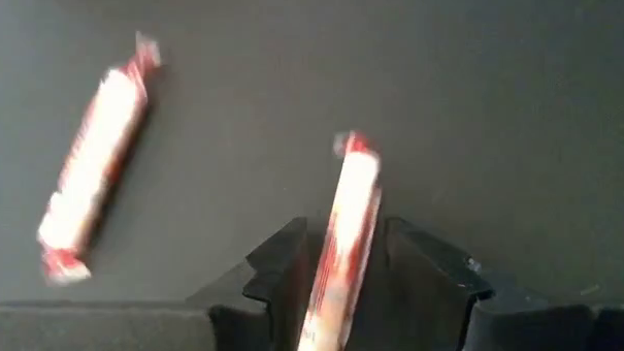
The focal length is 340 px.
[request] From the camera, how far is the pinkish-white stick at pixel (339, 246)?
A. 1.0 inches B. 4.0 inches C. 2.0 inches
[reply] B
